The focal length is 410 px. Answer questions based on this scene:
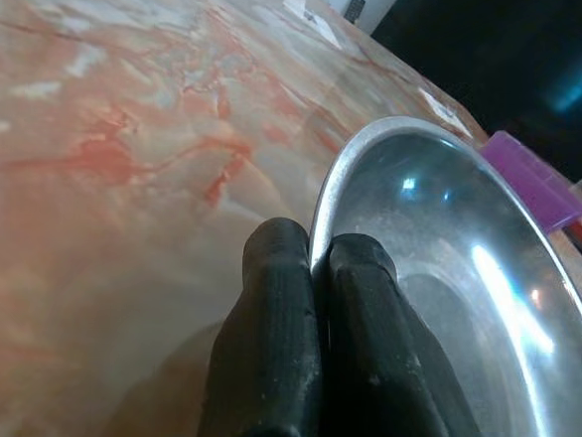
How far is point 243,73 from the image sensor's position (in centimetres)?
31.5

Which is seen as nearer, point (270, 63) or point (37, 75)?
point (37, 75)

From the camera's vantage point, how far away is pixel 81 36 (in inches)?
8.74

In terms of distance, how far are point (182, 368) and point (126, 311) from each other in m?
0.026

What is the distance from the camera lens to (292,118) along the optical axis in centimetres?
30.9

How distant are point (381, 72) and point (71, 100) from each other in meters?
0.534

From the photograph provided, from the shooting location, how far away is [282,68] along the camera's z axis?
14.81 inches

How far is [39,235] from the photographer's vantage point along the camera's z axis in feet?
0.426

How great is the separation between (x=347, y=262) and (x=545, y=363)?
172 millimetres

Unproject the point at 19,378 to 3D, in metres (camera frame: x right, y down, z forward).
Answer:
(-0.069, 0.041, 0.101)

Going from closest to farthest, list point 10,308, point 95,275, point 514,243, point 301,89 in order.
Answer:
point 10,308 → point 95,275 → point 514,243 → point 301,89

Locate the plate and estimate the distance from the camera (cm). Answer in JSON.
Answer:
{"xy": [442, 245], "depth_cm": 19.8}

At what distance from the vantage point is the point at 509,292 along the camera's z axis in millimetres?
210

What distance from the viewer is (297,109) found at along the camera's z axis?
0.327 m

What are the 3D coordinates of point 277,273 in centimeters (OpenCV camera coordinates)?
(-0.2, 1.0, 7.2)

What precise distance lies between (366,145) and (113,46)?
7.21 inches

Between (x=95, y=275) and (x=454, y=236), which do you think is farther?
(x=454, y=236)

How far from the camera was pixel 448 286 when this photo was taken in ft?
0.641
